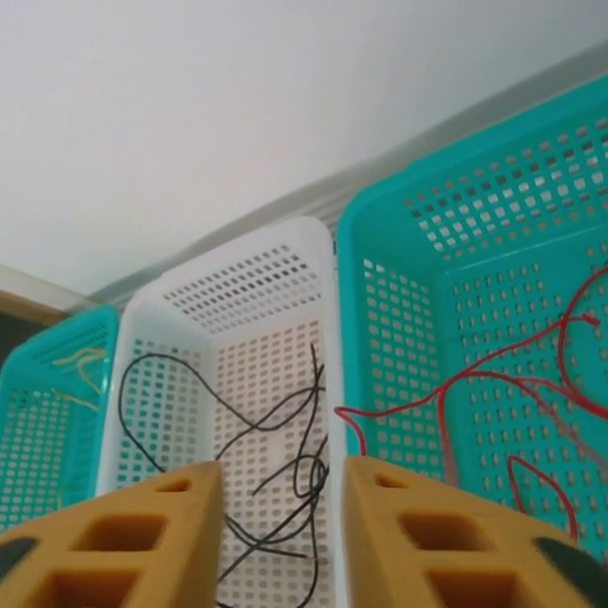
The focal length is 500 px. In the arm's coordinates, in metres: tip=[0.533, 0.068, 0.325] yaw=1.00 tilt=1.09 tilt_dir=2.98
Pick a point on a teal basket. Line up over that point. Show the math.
Teal basket: at (465, 252)
Where the gripper would land: (584, 538)
Gap right in the picture ≈ -0.032 m
Gap up in the picture ≈ 0.210 m
Picture right, in the arm's axes = (cos(yaw), sin(yaw)) = (cos(1.00), sin(1.00)) = (0.540, 0.841)
Picture up, in the arm's axes = (-sin(yaw), cos(yaw)) = (-0.841, 0.540)
Move = gap right × picture right + gap up × picture up = -0.032 × (0.540, 0.841) + 0.210 × (-0.841, 0.540) = (-0.194, 0.086) m
New position = tip + move = (0.533, 0.068) + (-0.194, 0.086) = (0.339, 0.154) m
Length of the move = √((-0.194)² + 0.086²) = 0.212 m
Lined up already (within 0.02 m)? 0.212 ≥ 0.02, so no
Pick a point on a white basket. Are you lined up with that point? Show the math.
White basket: at (240, 310)
Where the gripper would land: (584, 538)
Gap right in the picture ≈ -0.262 m
Gap up in the picture ≈ 0.221 m
Picture right, in the arm's axes = (cos(yaw), sin(yaw)) = (cos(1.00), sin(1.00)) = (0.540, 0.841)
Picture up, in the arm's axes = (-sin(yaw), cos(yaw)) = (-0.841, 0.540)
Move = gap right × picture right + gap up × picture up = -0.262 × (0.540, 0.841) + 0.221 × (-0.841, 0.540) = (-0.327, -0.101) m
New position = tip + move = (0.533, 0.068) + (-0.327, -0.101) = (0.206, -0.033) m
Length of the move = √((-0.327)² + (-0.101)²) = 0.342 m
Lined up (within 0.02 m)? 0.342 ≥ 0.02, so no
